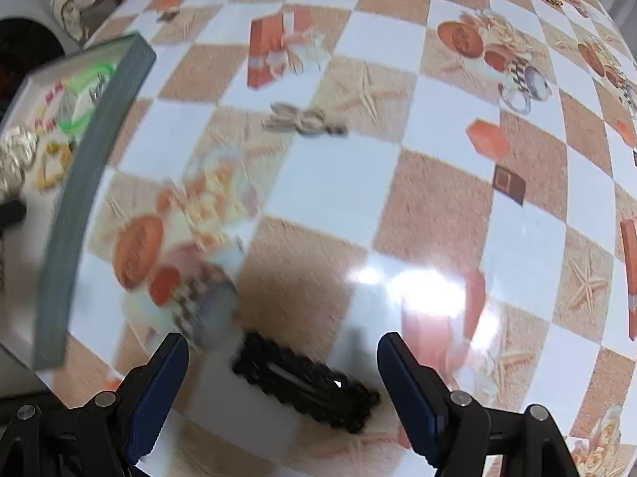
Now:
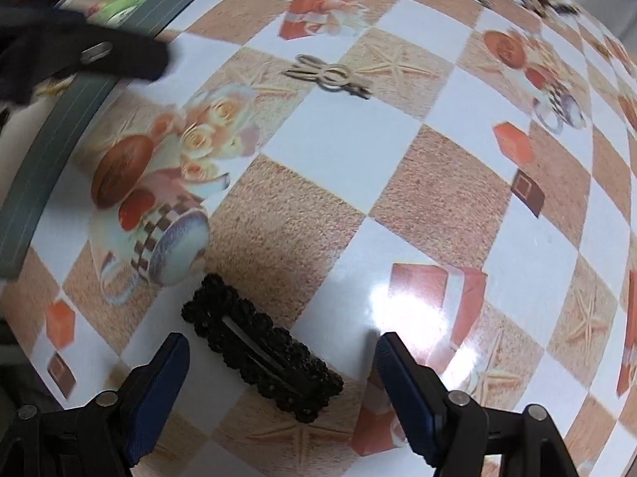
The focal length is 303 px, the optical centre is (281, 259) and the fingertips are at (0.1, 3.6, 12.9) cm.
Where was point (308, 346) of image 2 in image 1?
[345, 373]
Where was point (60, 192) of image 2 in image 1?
[84, 281]
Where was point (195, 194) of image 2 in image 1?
[214, 263]
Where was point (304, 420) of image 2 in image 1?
[355, 431]
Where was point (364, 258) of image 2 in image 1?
[376, 288]
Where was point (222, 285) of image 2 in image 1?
[261, 339]
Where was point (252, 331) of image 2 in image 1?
[296, 371]
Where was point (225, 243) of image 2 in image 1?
[254, 302]
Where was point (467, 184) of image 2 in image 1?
[452, 195]
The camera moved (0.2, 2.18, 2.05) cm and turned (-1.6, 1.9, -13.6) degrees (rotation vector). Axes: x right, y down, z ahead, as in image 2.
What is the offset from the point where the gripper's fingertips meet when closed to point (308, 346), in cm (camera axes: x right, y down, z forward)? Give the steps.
In image 1: (345, 373)
Lens distortion: too large to triangulate
Depth ≈ 13.2 cm
Right of the camera = (x - centre x) × depth / focal length = (308 - 281) × 13.2 / 303 = 1.2 cm
Down from the camera = (y - centre y) × depth / focal length = (346 - 259) × 13.2 / 303 = 3.8 cm
From the fingertips = (right, down, depth) - fingertips = (1.2, 3.8, 13.2) - (0.1, 3.6, 12.9) = (1.1, 0.2, 0.3) cm
Between the fingers? yes
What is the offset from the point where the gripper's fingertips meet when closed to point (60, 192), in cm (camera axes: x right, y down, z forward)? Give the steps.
In image 1: (84, 281)
Lens distortion: too large to triangulate
Depth ≈ 16.8 cm
Right of the camera ≈ -15.7 cm
Down from the camera ≈ -4.7 cm
From the fingertips = (right, down, depth) - fingertips = (-15.7, -4.7, 16.8) - (0.1, 3.6, 12.9) = (-15.8, -8.3, 3.9) cm
Between the fingers? no
